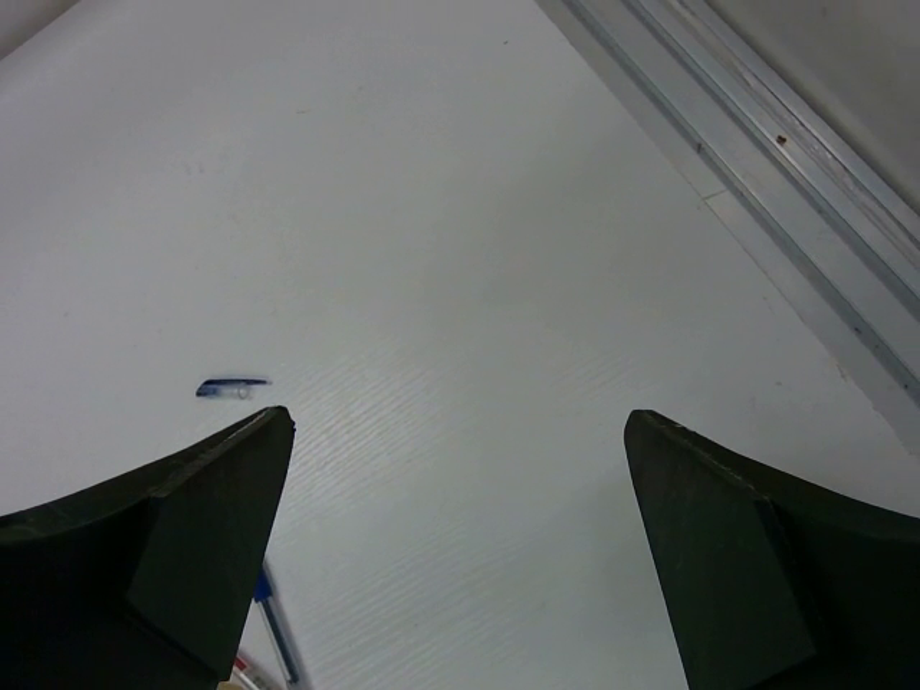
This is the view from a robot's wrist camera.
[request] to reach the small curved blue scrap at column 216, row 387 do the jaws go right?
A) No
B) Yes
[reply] A
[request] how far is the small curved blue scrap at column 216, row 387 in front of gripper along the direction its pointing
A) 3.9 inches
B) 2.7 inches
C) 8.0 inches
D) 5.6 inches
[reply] D
